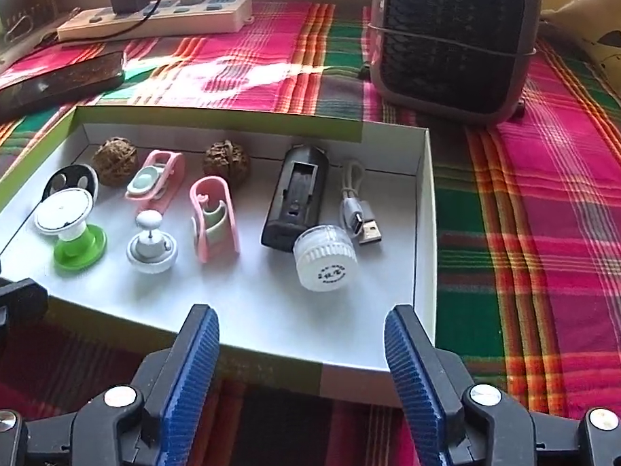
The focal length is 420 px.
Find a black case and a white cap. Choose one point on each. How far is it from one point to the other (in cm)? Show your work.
Black case: at (295, 200), depth ≈ 20.7 cm
White cap: at (325, 265), depth ≈ 17.8 cm
Gap in the image plane ≈ 3.2 cm
Depth gap = 20.7 - 17.8 = 2.9 cm
Straight-line distance = sqrt(gap in the image plane^2 + depth gap^2) = sqrt(3.2^2 + 2.9^2) = 4.3 cm
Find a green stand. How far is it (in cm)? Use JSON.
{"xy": [80, 245], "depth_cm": 20.1}
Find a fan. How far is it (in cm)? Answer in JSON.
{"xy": [458, 26], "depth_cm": 24.1}
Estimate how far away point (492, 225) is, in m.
0.22
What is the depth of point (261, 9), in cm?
49.1
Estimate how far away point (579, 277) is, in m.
0.19
